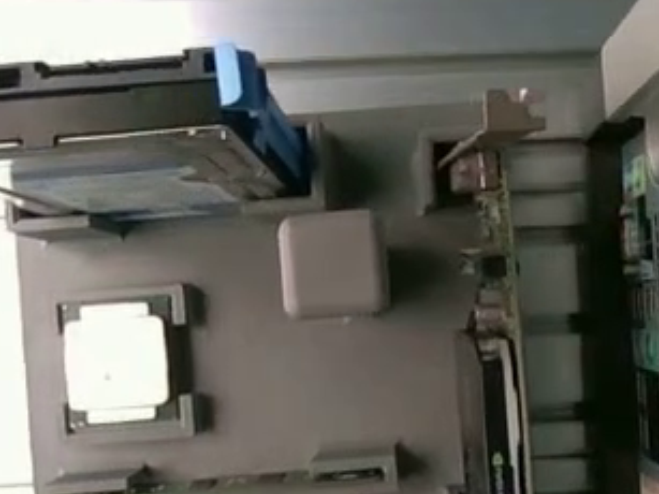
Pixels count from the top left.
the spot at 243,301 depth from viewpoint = 0.376 metres
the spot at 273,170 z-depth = 0.301 metres
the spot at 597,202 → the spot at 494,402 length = 0.118 metres
